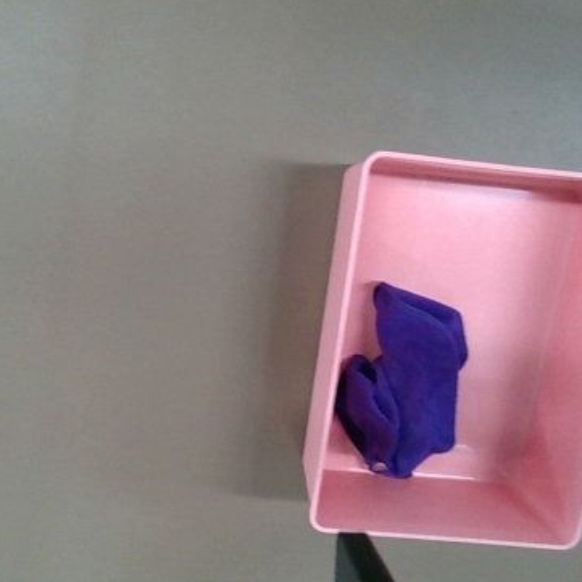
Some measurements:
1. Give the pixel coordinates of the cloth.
(x=410, y=381)
